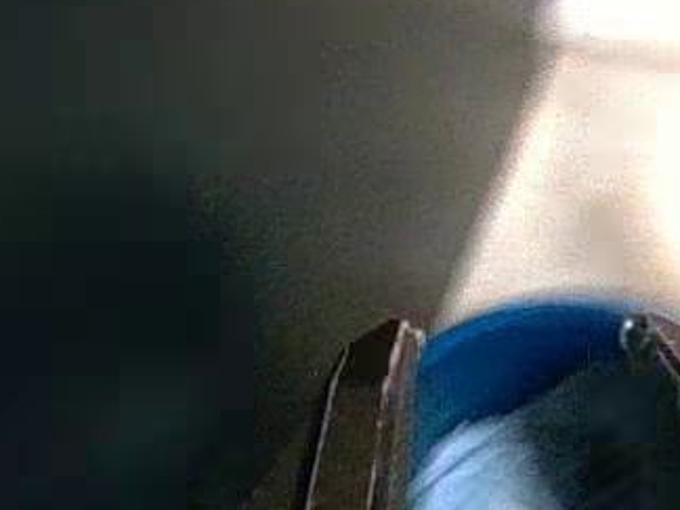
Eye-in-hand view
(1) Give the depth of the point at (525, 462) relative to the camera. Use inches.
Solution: 23.7 in
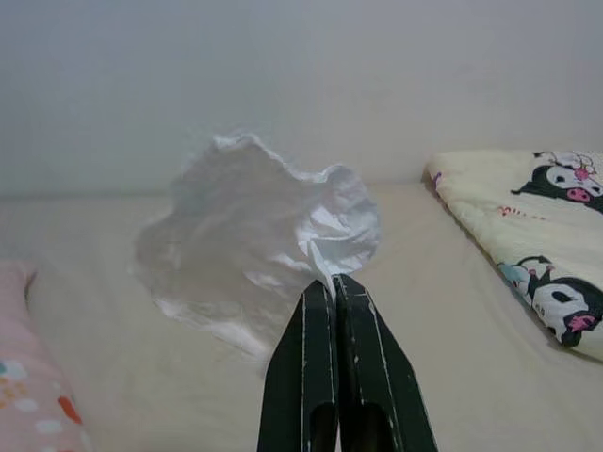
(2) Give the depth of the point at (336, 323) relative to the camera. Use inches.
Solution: 3.5 in
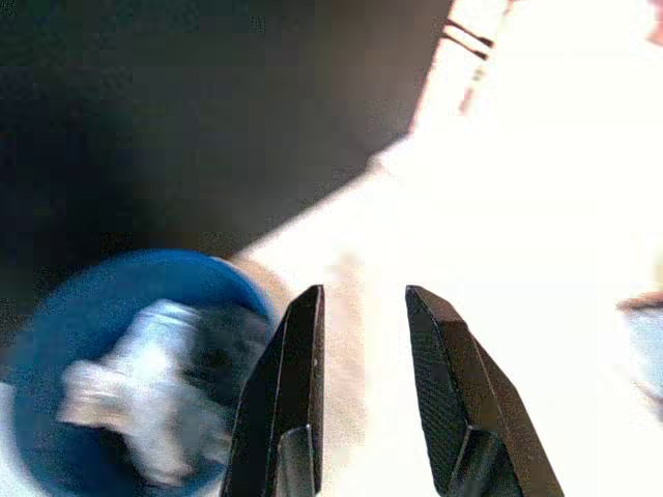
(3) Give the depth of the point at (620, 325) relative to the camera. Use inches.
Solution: 33.0 in
